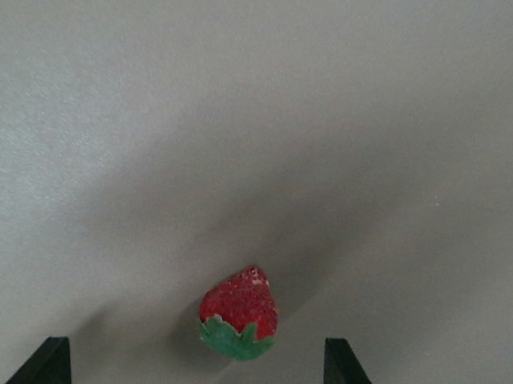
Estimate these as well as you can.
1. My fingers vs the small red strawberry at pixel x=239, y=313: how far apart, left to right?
1.6 cm right
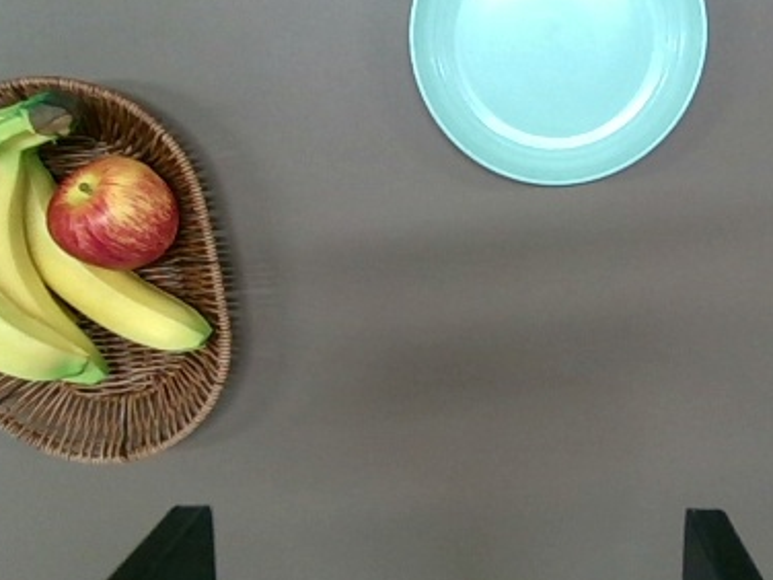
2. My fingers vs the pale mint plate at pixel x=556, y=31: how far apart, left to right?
4.7 cm right
